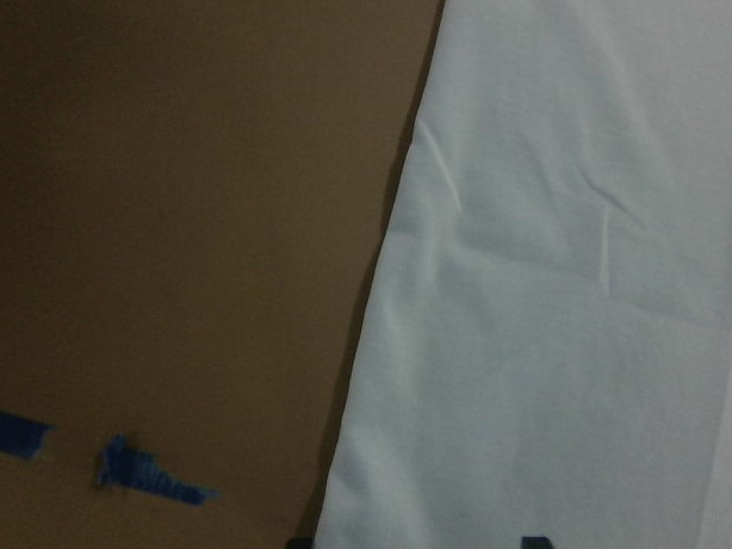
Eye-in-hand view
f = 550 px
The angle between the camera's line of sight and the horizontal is 76°.
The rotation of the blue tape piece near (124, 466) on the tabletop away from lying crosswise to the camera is 33°.
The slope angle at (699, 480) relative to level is 1°.
